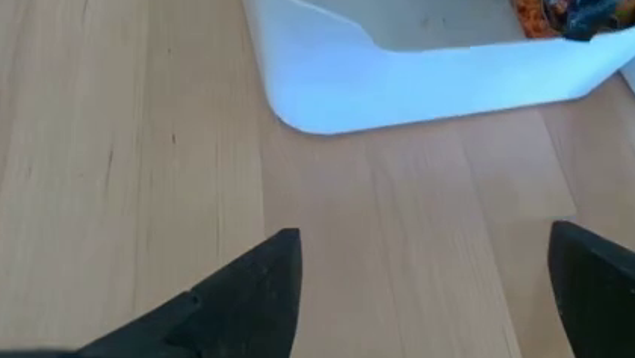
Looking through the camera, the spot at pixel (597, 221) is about 21.0 cm away.
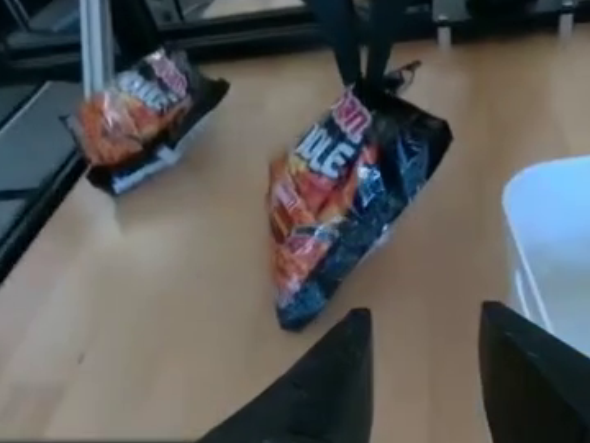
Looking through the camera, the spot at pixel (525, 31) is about 46.5 cm away.
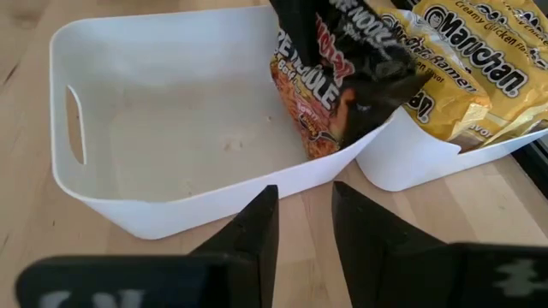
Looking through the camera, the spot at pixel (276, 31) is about 25.2 cm away.
